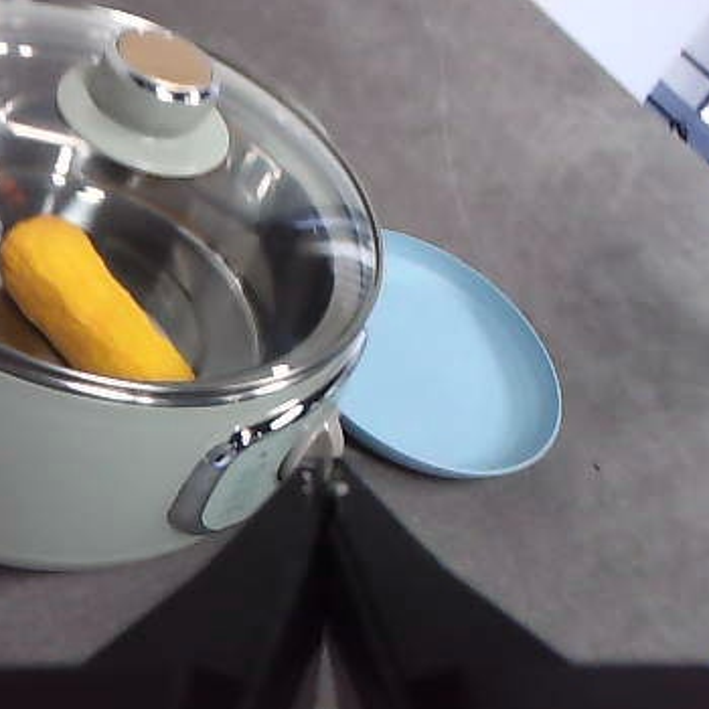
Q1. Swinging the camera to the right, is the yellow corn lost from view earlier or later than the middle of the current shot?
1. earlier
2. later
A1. 1. earlier

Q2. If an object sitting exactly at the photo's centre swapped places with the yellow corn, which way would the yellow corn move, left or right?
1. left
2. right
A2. 2. right

